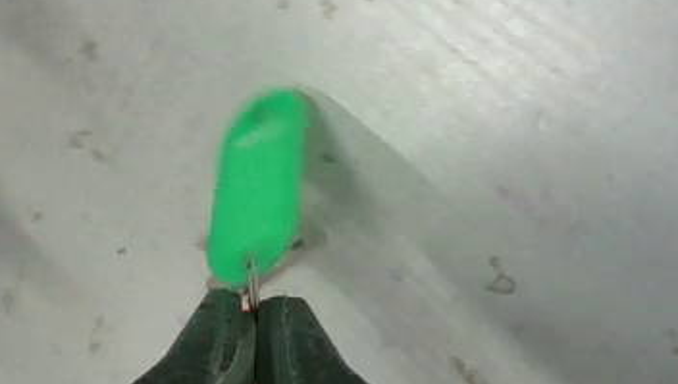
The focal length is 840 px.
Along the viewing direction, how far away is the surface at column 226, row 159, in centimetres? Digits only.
17.0
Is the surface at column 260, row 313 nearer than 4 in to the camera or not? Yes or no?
no
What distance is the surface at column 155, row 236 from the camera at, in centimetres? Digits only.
21.7
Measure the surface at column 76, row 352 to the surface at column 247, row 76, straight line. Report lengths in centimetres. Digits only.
11.1
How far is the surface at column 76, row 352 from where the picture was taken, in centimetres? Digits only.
24.6
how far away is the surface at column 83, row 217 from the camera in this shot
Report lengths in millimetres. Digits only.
227
